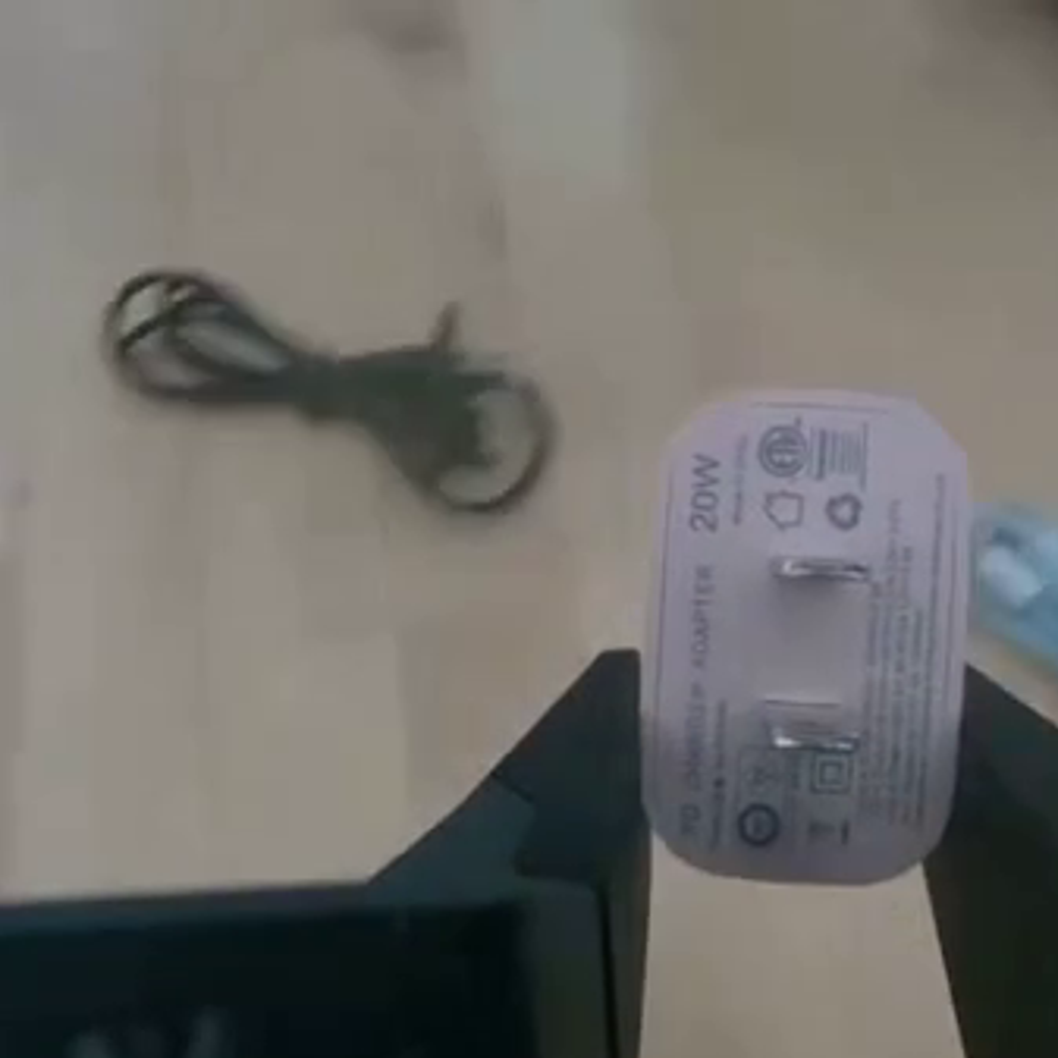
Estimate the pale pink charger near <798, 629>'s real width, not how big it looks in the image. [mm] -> 27
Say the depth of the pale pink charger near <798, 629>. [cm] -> 8.9
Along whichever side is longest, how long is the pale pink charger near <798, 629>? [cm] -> 4.4
